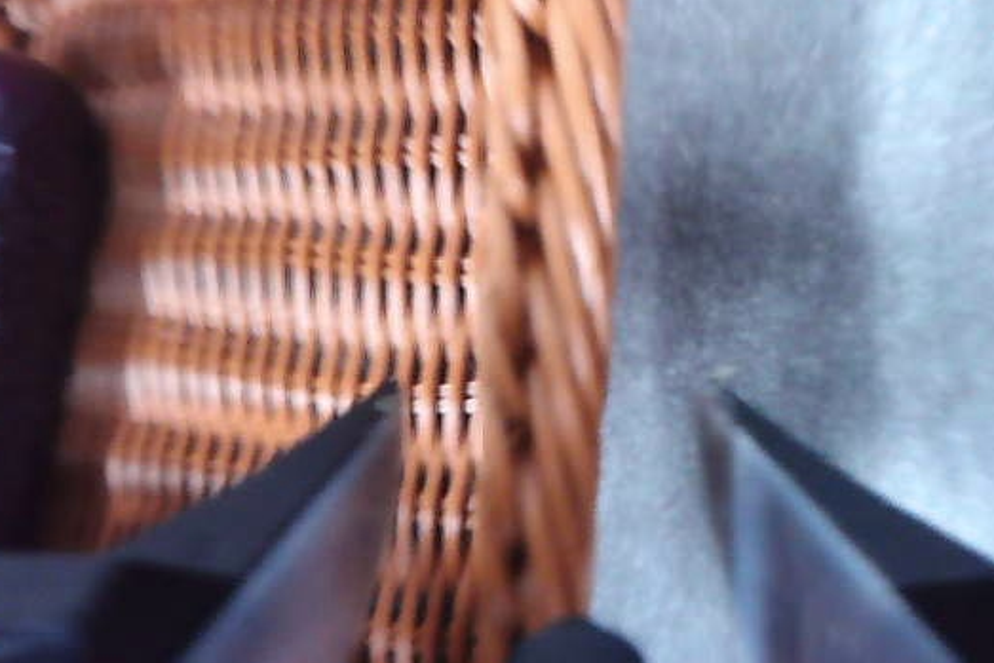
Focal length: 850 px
(1) How far is it from the fingertips to the blurred eggplant at 0,297? Give it in inches.
Solution: 3.9 inches.
